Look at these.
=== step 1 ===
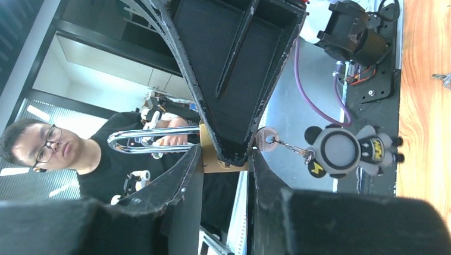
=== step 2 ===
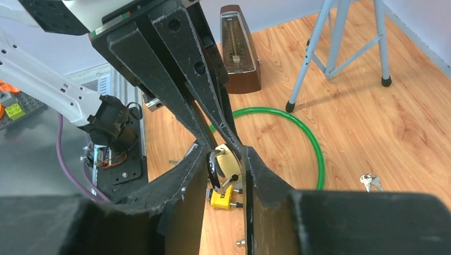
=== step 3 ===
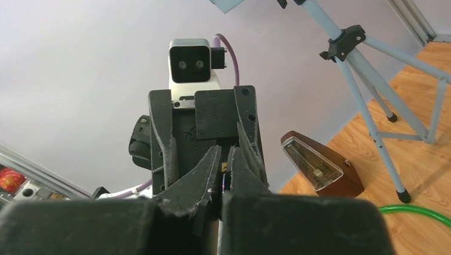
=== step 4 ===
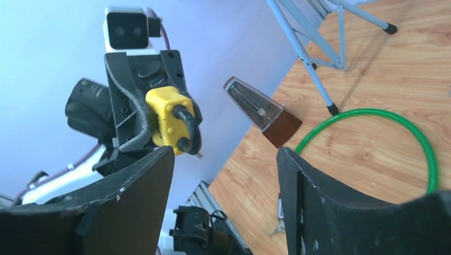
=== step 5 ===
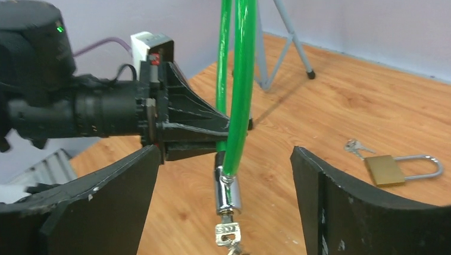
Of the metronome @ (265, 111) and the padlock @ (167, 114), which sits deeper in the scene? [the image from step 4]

The metronome

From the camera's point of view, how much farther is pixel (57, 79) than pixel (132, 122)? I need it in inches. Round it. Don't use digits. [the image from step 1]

Ninety-seven inches

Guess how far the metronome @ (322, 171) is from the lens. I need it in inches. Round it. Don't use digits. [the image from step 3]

Twenty-two inches

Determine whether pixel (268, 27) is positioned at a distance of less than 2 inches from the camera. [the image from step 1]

No

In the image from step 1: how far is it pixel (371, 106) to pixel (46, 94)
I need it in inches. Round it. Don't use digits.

One hundred fifty-nine inches

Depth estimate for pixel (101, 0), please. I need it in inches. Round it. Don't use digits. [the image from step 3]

Twenty-four inches

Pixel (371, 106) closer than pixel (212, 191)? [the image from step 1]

Yes

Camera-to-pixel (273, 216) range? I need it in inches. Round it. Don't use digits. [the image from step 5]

Seventeen inches

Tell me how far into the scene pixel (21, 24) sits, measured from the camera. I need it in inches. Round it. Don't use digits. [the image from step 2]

Twenty-five inches

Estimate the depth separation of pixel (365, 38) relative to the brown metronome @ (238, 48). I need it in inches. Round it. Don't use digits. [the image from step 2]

Four inches

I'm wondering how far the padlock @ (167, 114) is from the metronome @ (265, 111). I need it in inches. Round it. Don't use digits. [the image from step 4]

Eighteen inches

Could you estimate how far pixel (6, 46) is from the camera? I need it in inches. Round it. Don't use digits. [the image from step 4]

Twenty-four inches

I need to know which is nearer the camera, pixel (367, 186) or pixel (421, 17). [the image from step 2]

Pixel (367, 186)

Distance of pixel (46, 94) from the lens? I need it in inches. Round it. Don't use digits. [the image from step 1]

One hundred thirty-six inches

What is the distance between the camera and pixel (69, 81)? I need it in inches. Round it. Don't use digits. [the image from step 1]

One hundred forty-four inches

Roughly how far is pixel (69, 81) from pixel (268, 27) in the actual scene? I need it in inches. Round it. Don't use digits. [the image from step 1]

One hundred sixty-seven inches

